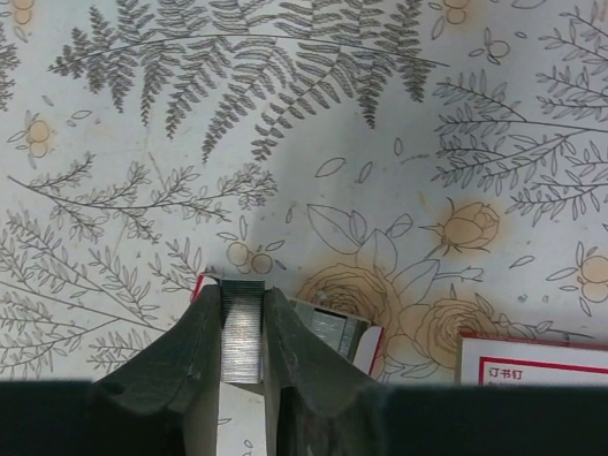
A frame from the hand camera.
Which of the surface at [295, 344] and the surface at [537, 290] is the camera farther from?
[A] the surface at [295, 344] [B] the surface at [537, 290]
[B]
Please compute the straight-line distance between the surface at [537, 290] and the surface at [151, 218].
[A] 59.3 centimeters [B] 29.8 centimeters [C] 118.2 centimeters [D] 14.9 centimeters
[D]
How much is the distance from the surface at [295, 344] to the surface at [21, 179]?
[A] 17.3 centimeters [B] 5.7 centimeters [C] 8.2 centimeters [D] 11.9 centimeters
[A]
